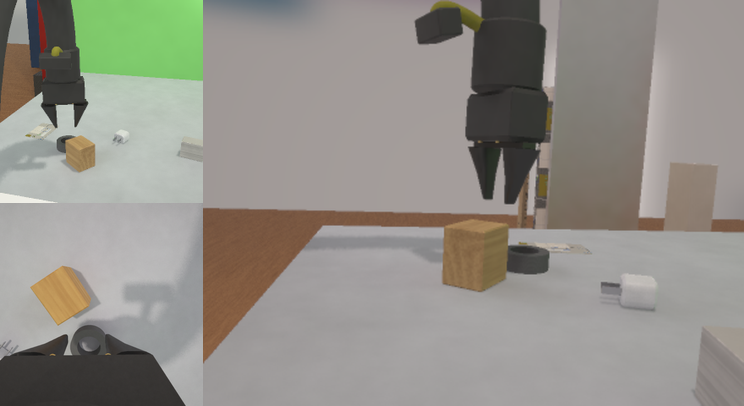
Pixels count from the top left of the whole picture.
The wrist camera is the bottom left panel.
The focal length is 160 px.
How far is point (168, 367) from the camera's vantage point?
24.6 centimetres

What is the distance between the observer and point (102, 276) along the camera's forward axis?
8.53 inches

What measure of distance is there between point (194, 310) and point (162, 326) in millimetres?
52

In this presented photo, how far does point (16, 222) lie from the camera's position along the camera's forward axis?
0.20 metres

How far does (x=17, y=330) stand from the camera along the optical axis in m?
0.23

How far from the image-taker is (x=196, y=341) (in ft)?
0.78

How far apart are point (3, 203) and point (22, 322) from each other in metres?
0.15

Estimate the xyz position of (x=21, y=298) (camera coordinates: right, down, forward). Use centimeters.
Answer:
(-11.1, -0.9, 22.1)

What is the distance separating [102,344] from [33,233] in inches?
6.80

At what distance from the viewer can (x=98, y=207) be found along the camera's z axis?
200mm

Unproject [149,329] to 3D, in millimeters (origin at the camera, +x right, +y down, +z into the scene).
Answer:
(70, 37, 233)

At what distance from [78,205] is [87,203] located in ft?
0.04

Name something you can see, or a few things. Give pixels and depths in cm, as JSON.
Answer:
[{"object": "block", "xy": [62, 294], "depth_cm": 16.6}]

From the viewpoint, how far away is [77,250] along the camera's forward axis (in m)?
0.21

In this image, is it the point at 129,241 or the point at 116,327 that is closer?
the point at 129,241

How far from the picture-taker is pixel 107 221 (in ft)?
0.67
